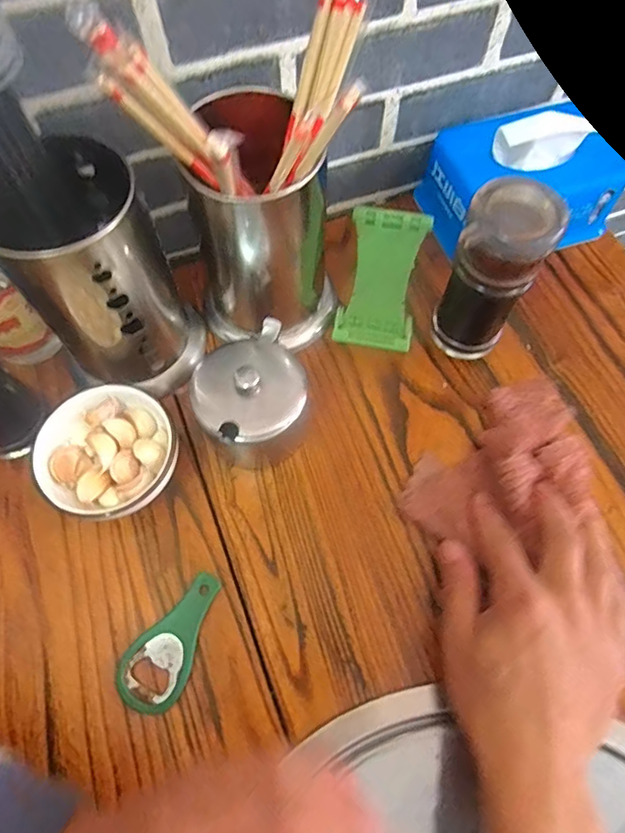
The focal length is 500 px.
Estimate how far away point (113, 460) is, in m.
0.346
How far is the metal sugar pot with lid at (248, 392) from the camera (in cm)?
36.8
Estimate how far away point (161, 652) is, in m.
0.338
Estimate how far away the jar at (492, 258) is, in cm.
37.6
